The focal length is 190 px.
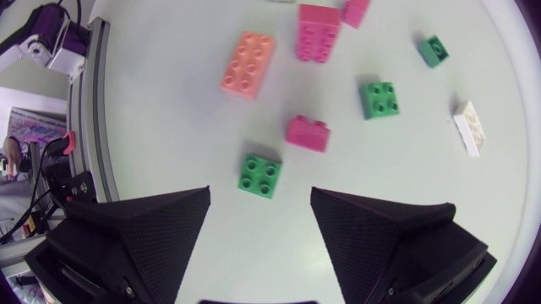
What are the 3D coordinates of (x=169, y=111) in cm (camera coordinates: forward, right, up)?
(19.3, -10.3, 3.4)

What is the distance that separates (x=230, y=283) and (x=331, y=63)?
0.266 metres

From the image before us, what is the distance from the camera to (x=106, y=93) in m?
0.213

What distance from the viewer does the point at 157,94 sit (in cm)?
19.7

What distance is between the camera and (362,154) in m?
0.165

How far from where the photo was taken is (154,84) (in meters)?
0.198

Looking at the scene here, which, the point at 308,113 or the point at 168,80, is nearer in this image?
the point at 308,113

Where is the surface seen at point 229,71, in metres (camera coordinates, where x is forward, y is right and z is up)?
(0.164, -0.031, 0.064)

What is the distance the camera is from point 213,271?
0.598 feet

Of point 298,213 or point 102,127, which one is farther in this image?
point 102,127

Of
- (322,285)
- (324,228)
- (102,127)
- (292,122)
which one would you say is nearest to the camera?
(324,228)

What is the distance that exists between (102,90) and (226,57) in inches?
8.24

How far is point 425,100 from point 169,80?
294 mm

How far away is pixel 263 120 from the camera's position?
0.179 m

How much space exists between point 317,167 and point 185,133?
0.445ft

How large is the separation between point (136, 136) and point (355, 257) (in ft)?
0.801

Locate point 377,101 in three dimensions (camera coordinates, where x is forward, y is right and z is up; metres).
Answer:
(0.146, 0.100, 0.036)

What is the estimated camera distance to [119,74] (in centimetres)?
21.0

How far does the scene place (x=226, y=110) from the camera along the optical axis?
0.184 metres

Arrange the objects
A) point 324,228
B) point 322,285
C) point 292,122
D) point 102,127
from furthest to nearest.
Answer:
point 102,127 → point 322,285 → point 292,122 → point 324,228

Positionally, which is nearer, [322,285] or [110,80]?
[322,285]

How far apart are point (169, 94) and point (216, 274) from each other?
215 mm

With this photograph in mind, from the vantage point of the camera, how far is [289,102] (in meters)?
0.176
